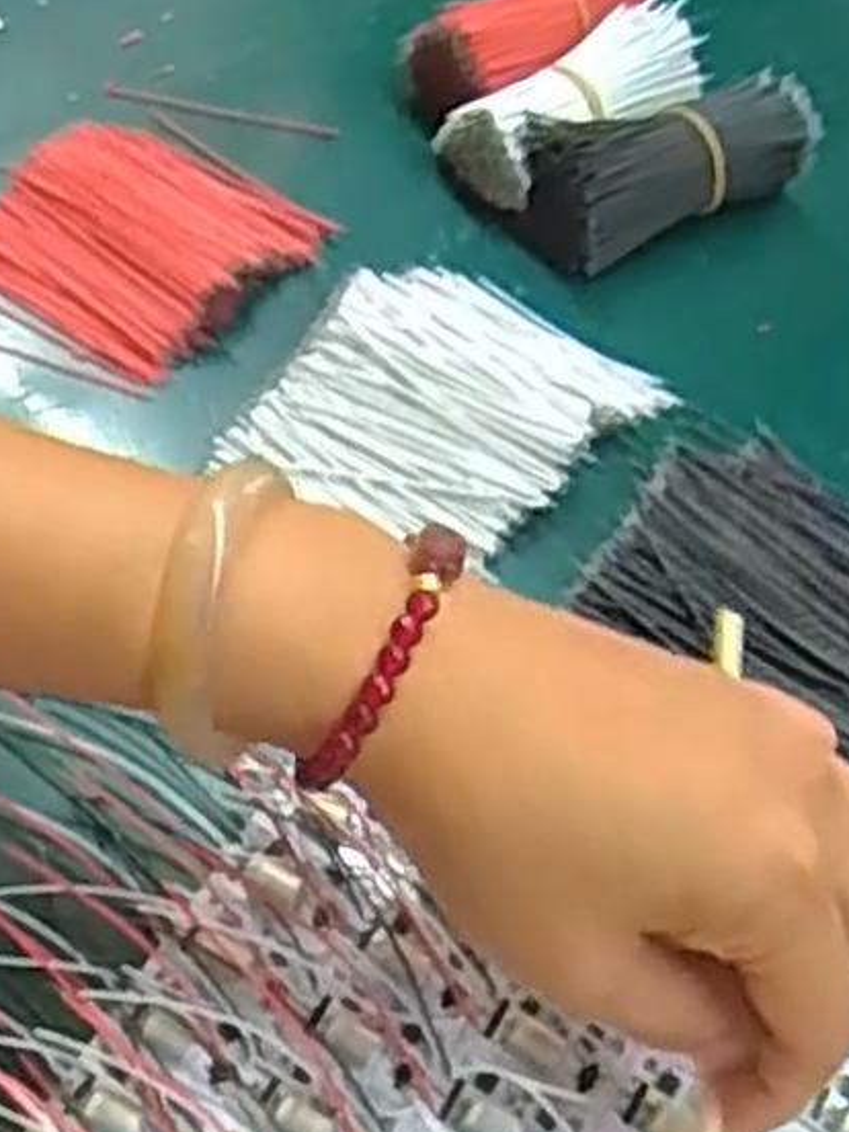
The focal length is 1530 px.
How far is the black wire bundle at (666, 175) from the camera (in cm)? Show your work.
Endpoints: (510, 218), (815, 147)
True span ≈ 10.2 cm
Apparent span = √((815 - 510)² + (218 - 147)²) = 313 px
Distance from the camera = focal length · true span / apparent span = 1530 · 10.2 / 313 = 49.9 cm
